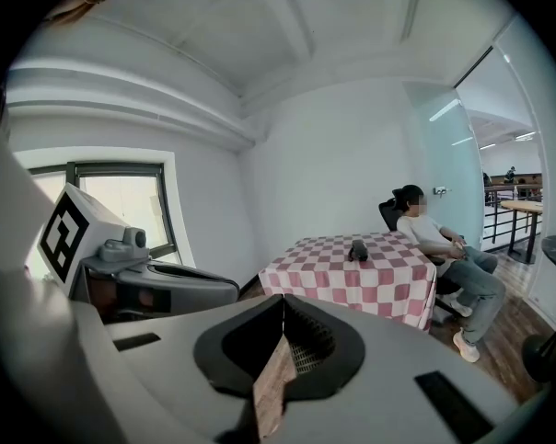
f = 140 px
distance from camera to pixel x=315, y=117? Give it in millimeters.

1439

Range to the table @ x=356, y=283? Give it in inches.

20.0

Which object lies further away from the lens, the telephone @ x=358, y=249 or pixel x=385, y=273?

telephone @ x=358, y=249

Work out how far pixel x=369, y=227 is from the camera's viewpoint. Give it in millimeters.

1405

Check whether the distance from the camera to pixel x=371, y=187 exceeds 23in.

yes

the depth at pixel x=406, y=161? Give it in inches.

43.8

